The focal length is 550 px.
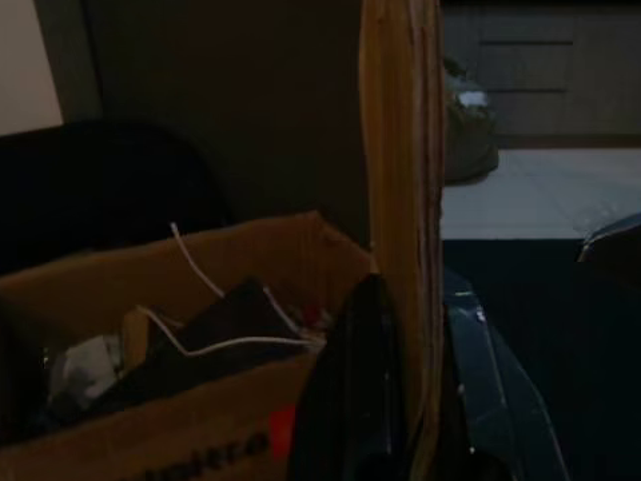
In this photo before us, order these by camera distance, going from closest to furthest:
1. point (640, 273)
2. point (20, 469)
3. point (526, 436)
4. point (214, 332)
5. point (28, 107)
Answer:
point (526, 436), point (640, 273), point (20, 469), point (214, 332), point (28, 107)

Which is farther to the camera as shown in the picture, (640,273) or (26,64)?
(26,64)

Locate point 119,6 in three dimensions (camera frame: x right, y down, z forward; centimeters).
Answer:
(-29.9, -35.0, 82.3)

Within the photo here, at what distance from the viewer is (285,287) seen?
2.757 ft

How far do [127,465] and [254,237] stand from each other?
0.37 metres

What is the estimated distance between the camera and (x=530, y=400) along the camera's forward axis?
6.9 cm

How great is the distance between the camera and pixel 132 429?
0.49 m

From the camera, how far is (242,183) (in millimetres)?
911

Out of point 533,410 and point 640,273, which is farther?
point 640,273

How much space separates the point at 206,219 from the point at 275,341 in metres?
0.32

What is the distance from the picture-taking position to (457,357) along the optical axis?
0.07m

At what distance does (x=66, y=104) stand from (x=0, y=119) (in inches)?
3.54

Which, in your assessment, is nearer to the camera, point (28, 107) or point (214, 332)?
point (214, 332)

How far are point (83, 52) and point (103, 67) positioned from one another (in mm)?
41

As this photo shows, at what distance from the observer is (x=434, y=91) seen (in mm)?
69

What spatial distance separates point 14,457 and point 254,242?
0.41m

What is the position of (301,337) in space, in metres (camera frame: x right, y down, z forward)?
(-0.020, 0.101, 0.586)

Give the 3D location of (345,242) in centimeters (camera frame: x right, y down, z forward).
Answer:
(3.5, 0.2, 76.7)

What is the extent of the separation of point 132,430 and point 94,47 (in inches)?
24.00

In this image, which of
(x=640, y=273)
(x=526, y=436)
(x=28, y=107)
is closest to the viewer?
(x=526, y=436)

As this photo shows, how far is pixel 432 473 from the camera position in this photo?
7.5 centimetres

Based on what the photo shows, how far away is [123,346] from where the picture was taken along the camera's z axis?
700 millimetres

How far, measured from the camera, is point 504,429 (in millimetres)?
66
